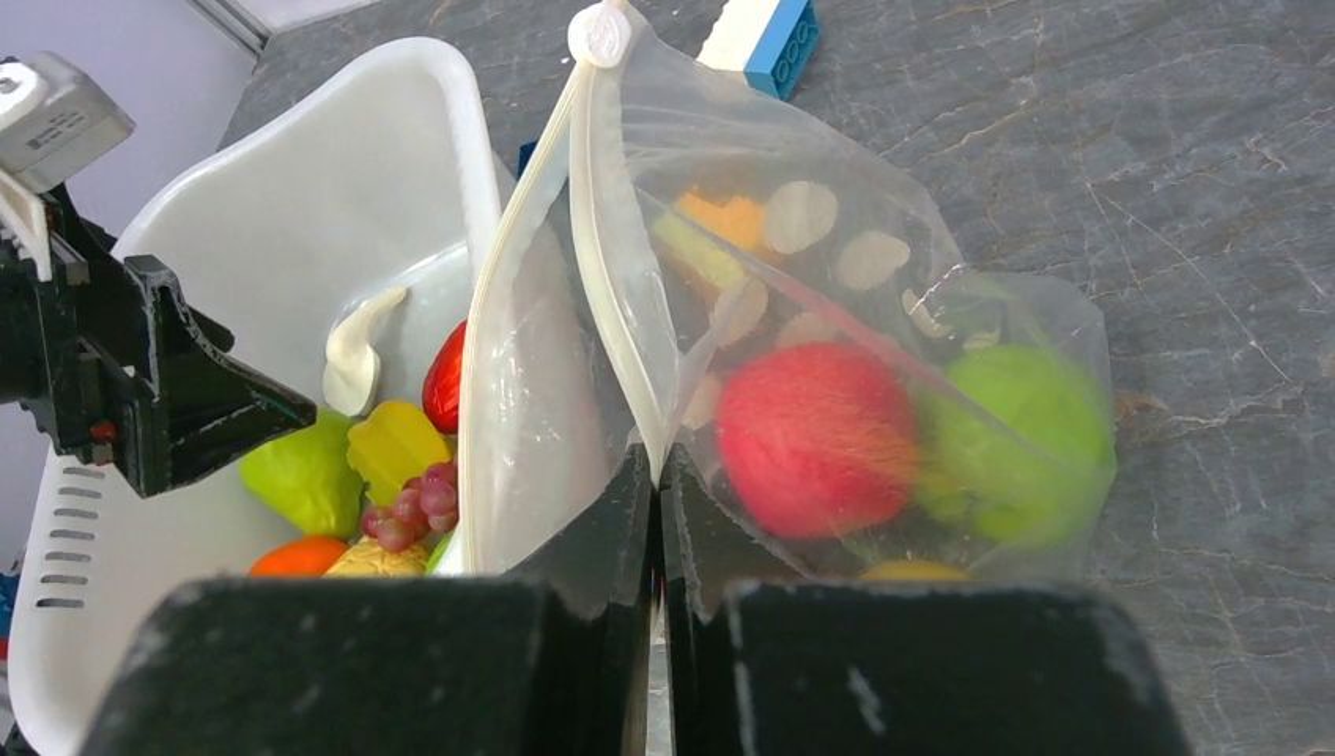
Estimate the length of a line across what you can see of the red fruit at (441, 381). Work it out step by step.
Actual span ≈ 5.4 cm
Endpoints: (438, 430), (445, 341)
Apparent span = √((445 - 438)² + (430 - 341)²) = 89 px
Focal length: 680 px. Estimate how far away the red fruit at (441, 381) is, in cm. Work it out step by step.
Distance from the camera = focal length × actual span / apparent span = 680 × 5.4 / 89 = 41.3 cm
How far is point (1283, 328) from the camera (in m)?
0.287
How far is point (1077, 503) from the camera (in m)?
0.271
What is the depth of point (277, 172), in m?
0.435
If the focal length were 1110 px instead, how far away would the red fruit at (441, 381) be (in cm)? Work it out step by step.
Distance from the camera = focal length × actual span / apparent span = 1110 × 5.4 / 89 = 67.3 cm
